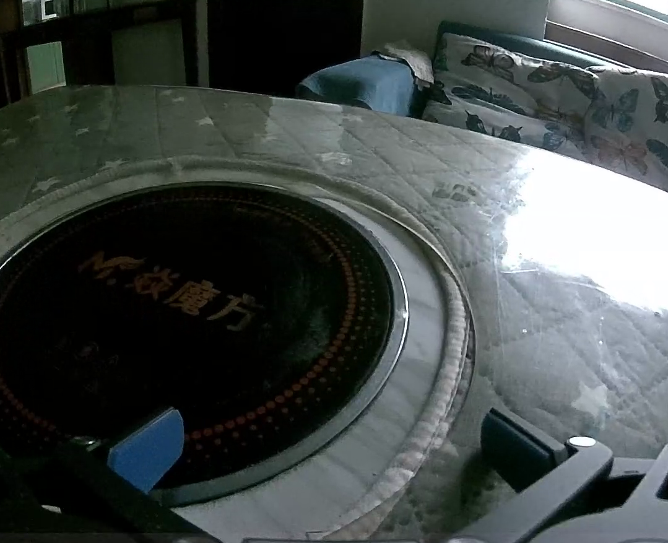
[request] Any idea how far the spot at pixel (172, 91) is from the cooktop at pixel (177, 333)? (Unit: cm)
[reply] 46.3
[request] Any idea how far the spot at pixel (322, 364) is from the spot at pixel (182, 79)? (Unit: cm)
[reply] 262.1
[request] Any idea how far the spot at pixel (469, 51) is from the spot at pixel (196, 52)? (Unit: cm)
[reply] 152.8
